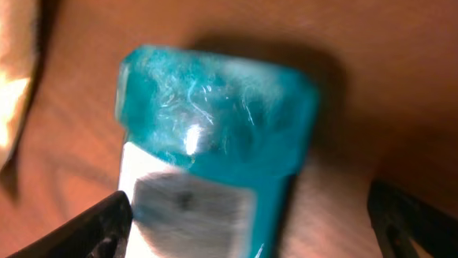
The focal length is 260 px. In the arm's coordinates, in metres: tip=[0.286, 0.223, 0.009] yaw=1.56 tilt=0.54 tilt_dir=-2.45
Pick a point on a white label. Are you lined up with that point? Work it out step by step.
White label: pixel (190, 203)
Going straight down, the gripper lands at: (242, 208)
Error right in the image ≈ -0.016 m
Error up in the image ≈ 0.004 m
Image right, in the arm's axes = (cos(yaw), sin(yaw)) = (cos(1.56), sin(1.56)) = (0.011, 1.000)
Image up, in the arm's axes = (-sin(yaw), cos(yaw)) = (-1.000, 0.011)
Move = error right × image right + error up × image up = -0.016 × (0.011, 1.000) + 0.004 × (-1.000, 0.011) = (-0.004, -0.016) m
Target = tip + move = (0.286, 0.223) + (-0.004, -0.016) = (0.282, 0.207) m
Length of the move = √((-0.004)² + (-0.016)²) = 0.016 m
Lined up (within 0.02 m)? 0.016 < 0.02, so yes
